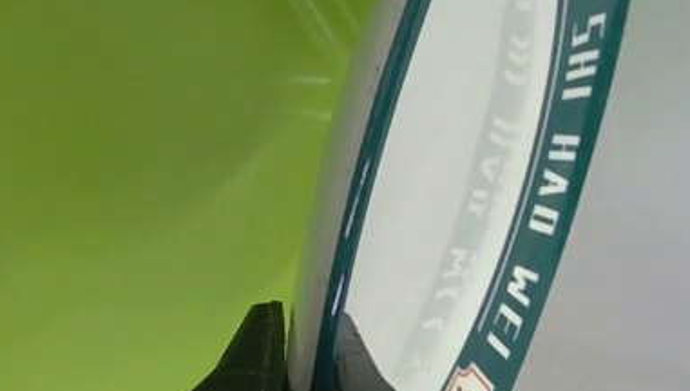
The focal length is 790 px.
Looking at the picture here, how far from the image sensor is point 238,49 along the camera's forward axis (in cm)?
31.0

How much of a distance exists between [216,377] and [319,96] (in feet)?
0.845

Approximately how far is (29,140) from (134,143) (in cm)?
4.1

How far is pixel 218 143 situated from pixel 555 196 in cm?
13.1

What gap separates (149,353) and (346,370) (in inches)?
7.68

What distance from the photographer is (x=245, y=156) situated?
1.045 feet

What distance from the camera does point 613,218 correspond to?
0.371 m

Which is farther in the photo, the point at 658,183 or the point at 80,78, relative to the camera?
the point at 658,183

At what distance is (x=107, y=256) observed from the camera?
266 millimetres

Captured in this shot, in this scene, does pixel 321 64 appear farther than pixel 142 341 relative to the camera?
Yes

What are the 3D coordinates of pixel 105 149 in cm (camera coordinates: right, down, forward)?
(-8.2, -1.6, 26.3)

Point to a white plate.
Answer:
(462,122)

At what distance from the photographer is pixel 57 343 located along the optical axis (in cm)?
25.2

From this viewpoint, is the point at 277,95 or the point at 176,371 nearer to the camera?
the point at 176,371

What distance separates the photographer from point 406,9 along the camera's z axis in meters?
0.122

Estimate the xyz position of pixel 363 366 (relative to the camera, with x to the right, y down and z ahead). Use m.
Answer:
(0.002, 0.023, 0.106)

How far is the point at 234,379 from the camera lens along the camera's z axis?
0.347ft

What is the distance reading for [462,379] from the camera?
235 mm
